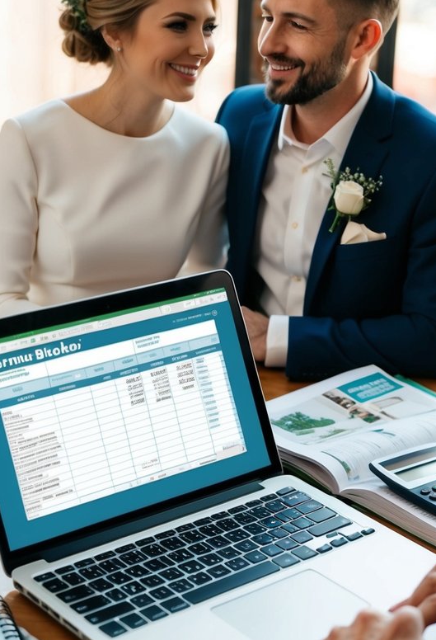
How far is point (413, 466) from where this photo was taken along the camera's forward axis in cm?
150

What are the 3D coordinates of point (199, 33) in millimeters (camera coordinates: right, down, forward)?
(-44, -668, 2309)

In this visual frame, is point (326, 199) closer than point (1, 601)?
No

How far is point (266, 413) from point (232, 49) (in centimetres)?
240

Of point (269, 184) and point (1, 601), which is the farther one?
point (269, 184)

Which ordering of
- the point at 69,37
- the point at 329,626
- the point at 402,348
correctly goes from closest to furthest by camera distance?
the point at 329,626
the point at 402,348
the point at 69,37

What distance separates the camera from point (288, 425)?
5.46 feet

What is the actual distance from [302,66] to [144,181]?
1.48 feet

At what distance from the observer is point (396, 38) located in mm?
3505

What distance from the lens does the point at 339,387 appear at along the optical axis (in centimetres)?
182

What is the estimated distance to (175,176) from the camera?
2.35 meters

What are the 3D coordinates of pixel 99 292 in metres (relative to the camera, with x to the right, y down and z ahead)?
(-0.28, -0.06, 2.30)

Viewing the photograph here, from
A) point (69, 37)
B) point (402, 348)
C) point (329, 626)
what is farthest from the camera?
point (69, 37)

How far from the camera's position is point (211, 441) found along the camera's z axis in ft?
4.58

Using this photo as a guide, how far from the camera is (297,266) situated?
7.60 feet

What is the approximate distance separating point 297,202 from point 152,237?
0.35 meters

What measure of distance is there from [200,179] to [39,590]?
1.36 metres

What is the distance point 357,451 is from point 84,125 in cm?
113

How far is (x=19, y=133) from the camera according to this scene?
2201 millimetres

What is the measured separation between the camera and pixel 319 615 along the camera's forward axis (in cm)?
117

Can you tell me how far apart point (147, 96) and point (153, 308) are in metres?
1.08

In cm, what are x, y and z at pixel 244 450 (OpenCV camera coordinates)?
(4, 19, 142)

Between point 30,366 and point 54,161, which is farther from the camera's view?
point 54,161
